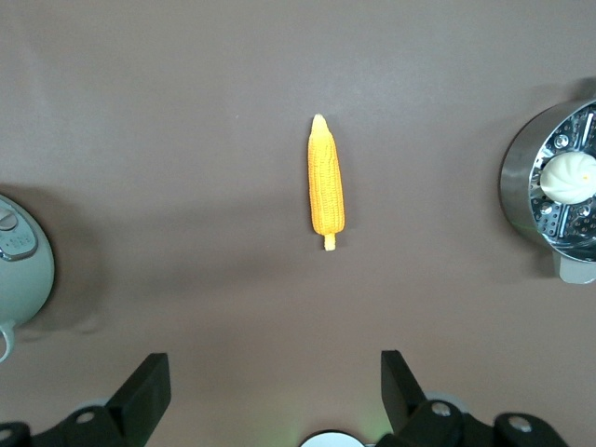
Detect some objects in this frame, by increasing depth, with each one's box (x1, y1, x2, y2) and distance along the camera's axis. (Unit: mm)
white round object: [0, 196, 54, 362]; 534 mm
yellow corn cob: [308, 115, 345, 251]; 541 mm
white round object: [540, 152, 596, 205]; 543 mm
silver metal pot: [500, 99, 596, 283]; 578 mm

